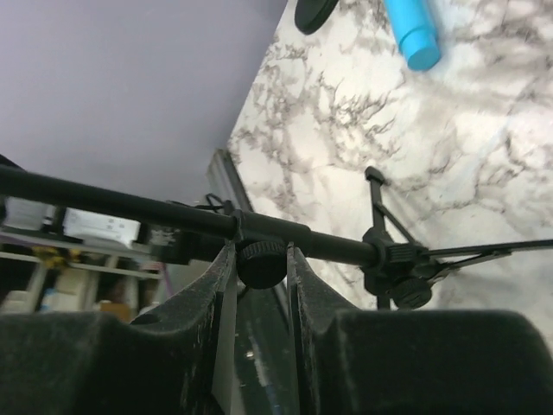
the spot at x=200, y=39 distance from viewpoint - 63.7 cm
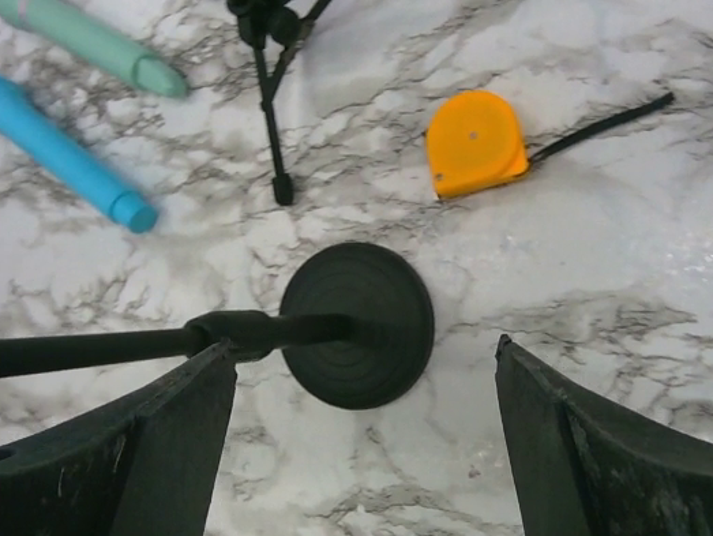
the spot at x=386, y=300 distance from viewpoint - 34.0 cm
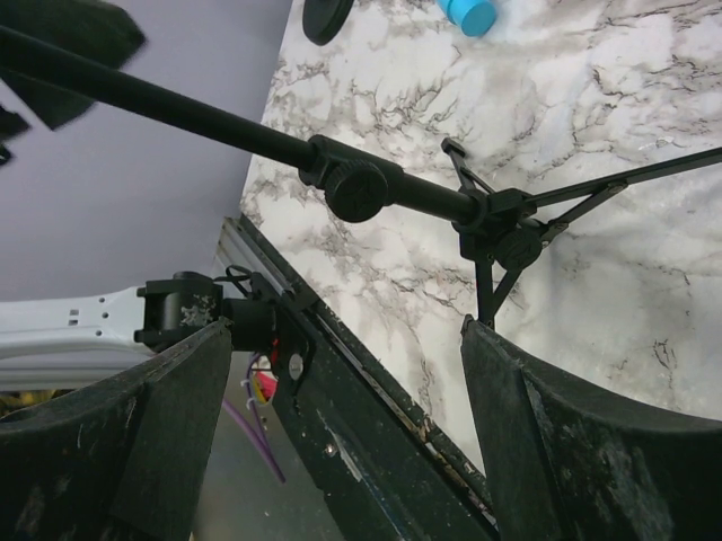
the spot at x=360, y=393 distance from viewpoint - 39.4 cm
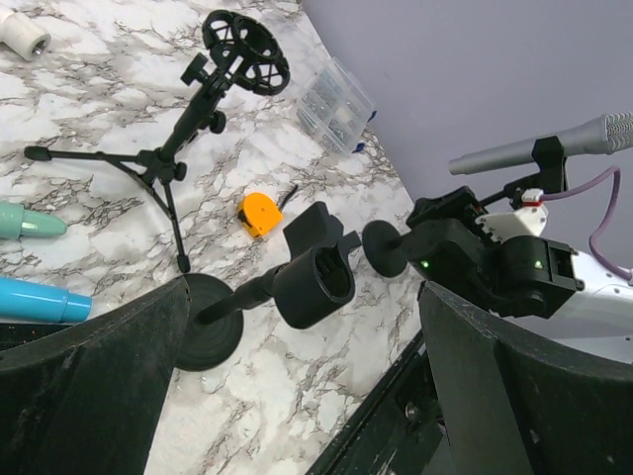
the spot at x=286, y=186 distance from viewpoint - 61.4 cm
